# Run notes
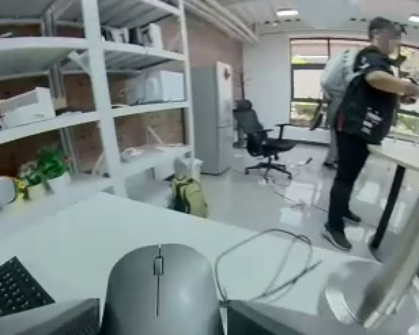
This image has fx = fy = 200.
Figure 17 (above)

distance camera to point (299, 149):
15.2 feet
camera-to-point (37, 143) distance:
4.2 feet
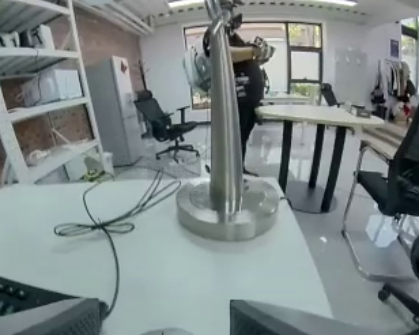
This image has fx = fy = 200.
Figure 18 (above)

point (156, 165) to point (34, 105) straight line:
6.0 feet
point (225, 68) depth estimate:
0.8 feet
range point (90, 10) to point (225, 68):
13.8 feet
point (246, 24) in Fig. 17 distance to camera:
15.8 feet
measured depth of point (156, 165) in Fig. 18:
9.7 feet
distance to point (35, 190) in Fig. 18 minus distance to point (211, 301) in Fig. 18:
0.9 feet
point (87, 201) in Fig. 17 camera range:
1.8 feet
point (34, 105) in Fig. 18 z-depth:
4.3 feet
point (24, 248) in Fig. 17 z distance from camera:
1.0 feet
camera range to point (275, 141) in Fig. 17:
10.1 feet
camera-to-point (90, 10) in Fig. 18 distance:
9.3 feet
